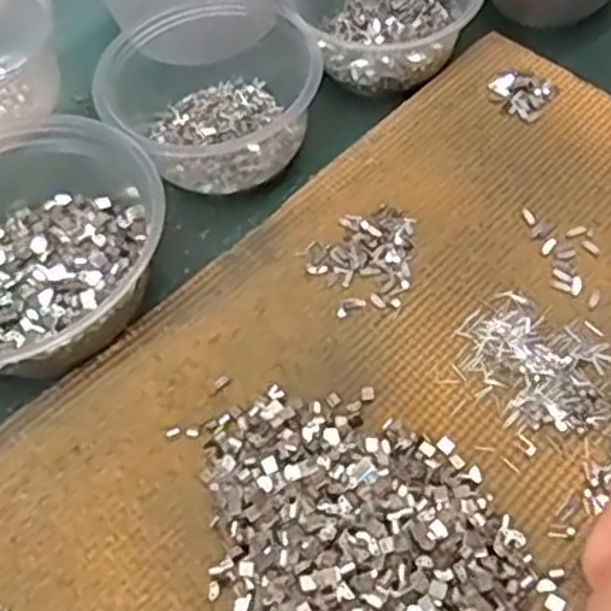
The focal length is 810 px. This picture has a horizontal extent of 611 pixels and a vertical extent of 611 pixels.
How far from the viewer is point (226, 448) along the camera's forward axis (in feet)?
1.165

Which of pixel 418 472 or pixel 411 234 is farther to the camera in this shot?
pixel 411 234

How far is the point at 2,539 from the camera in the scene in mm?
353

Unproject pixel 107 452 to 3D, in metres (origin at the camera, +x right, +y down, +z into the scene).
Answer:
(-0.086, 0.063, 0.369)

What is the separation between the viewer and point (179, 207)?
439 mm

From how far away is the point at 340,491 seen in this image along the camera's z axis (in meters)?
0.320

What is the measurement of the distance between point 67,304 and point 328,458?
137 mm

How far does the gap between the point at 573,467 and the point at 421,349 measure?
8.2cm

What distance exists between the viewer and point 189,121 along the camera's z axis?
1.480 feet

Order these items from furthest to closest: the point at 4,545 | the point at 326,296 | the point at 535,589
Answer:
the point at 326,296 > the point at 4,545 > the point at 535,589

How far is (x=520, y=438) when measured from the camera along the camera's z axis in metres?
0.345

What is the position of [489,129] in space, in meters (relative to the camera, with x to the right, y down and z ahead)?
(0.102, -0.097, 0.437)

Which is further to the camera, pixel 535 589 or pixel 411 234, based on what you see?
pixel 411 234

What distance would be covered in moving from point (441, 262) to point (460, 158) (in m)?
0.069

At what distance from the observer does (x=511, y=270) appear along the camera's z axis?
0.389m

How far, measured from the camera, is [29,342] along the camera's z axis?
36.4 centimetres

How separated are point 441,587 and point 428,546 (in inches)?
0.59

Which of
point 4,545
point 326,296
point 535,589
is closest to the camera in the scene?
point 535,589

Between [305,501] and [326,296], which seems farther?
[326,296]

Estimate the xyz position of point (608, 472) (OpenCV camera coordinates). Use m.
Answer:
(0.123, 0.067, 0.329)

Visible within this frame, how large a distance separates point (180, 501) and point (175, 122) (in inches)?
8.32

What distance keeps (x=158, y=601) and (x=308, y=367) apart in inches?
4.44

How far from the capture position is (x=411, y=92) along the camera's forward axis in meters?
0.467
